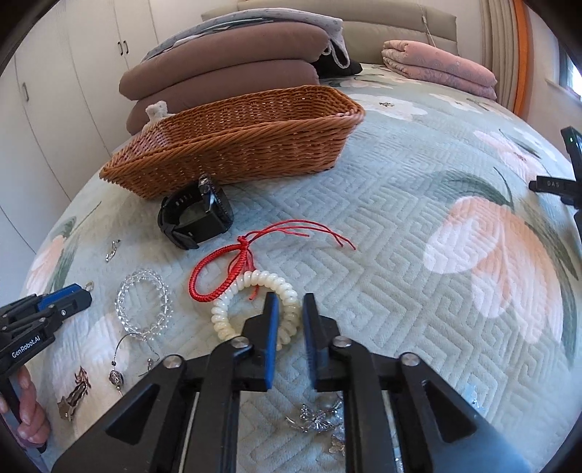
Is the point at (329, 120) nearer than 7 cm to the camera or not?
No.
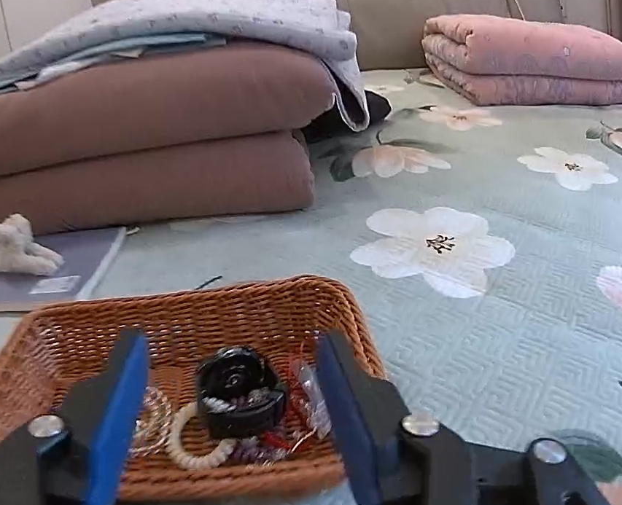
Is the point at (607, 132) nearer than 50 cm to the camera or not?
No.
